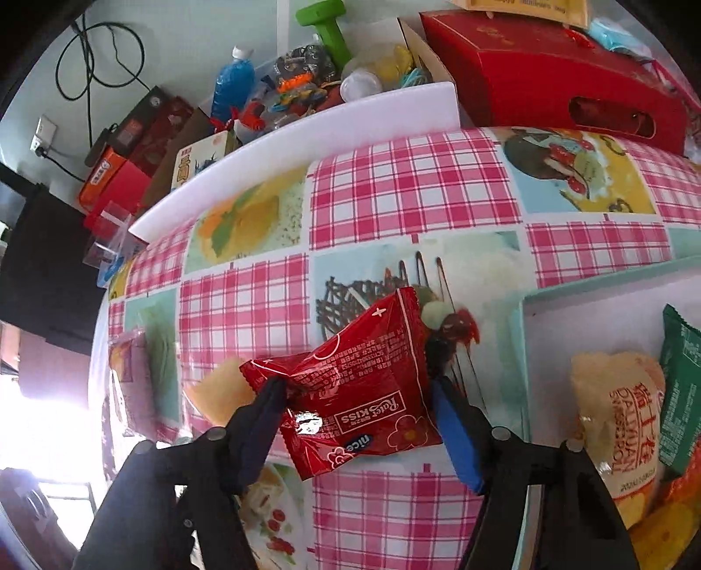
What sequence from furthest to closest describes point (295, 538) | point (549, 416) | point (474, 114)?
point (474, 114) → point (295, 538) → point (549, 416)

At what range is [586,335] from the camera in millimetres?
96

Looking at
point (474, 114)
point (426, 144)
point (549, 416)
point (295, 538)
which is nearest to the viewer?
point (549, 416)

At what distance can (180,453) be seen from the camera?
0.064 metres

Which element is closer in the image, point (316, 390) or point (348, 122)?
point (316, 390)

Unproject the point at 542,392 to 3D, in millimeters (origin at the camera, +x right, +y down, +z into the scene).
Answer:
(87, 39, 99)

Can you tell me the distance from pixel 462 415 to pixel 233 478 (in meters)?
0.077

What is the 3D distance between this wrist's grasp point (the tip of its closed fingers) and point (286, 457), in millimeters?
65

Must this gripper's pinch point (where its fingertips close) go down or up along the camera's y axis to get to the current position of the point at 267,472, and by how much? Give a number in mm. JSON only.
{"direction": "down", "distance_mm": 63}

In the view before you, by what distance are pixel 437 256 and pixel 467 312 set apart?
32 millimetres

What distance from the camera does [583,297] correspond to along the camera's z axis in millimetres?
90

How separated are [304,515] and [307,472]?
0.042 m

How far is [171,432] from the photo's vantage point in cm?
17.3

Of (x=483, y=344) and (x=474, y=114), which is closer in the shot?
(x=483, y=344)

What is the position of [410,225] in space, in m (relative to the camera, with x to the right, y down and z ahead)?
(0.030, -0.046, 0.140)

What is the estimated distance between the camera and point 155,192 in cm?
29.9

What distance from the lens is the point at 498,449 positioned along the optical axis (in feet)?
0.217

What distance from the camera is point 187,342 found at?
18.2cm

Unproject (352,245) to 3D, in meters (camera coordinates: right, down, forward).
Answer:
(-0.002, -0.036, 0.149)

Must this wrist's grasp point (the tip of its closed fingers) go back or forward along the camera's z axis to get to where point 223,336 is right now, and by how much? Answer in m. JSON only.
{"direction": "forward", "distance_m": 0.040}

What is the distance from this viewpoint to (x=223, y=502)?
4.8 centimetres

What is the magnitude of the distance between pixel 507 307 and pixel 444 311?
1.27 inches

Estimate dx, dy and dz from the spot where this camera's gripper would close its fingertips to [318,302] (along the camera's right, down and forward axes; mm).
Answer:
(-22, -40, 21)

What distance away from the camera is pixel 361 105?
151 millimetres

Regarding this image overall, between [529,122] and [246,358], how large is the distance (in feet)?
1.012

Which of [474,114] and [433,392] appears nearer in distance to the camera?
[433,392]

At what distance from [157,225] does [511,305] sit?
14.35 inches
